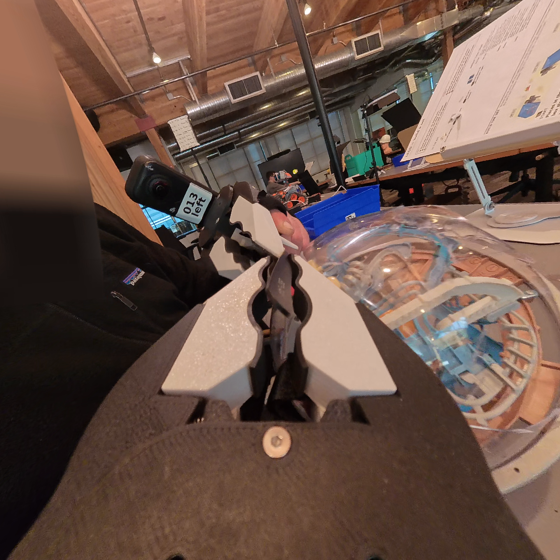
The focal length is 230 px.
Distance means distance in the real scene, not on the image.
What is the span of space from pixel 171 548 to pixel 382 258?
0.514 feet

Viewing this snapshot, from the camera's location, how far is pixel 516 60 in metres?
0.423

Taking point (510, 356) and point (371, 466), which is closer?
point (371, 466)

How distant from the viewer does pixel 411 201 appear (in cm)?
270.2

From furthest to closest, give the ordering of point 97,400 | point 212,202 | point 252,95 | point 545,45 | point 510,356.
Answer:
point 252,95 → point 545,45 → point 212,202 → point 97,400 → point 510,356

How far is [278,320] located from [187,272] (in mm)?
374

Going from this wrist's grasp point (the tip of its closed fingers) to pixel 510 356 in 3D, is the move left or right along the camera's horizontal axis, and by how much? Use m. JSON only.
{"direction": "right", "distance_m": 0.118}

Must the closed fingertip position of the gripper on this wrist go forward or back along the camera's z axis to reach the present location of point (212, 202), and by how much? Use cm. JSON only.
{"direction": "forward", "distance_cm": 11.8}

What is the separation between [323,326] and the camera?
83 millimetres

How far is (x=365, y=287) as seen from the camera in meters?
0.161

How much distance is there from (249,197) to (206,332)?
15.5 centimetres

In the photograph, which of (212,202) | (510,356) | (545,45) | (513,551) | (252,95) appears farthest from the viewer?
(252,95)

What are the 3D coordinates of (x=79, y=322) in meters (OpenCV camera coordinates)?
(-0.204, 0.043, 0.239)

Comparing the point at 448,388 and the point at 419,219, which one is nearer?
the point at 448,388

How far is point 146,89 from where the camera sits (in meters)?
3.431

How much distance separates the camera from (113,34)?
302.9 centimetres

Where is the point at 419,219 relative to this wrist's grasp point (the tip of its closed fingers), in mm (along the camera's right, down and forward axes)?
(101, -29, 18)

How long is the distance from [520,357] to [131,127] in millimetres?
6150

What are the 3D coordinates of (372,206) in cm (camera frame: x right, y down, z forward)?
(34.4, -27.4, 87.9)

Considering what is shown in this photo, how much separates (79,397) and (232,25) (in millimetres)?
5464

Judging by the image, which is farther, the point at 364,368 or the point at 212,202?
the point at 212,202

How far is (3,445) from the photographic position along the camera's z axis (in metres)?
0.166

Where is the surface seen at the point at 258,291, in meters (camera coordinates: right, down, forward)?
(-0.009, 0.005, 0.101)

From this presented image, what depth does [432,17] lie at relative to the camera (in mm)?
4945

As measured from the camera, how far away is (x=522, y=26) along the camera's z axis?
43.3 cm

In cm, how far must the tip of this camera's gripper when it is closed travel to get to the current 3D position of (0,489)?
24.6

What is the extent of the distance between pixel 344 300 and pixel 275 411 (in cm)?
7.3
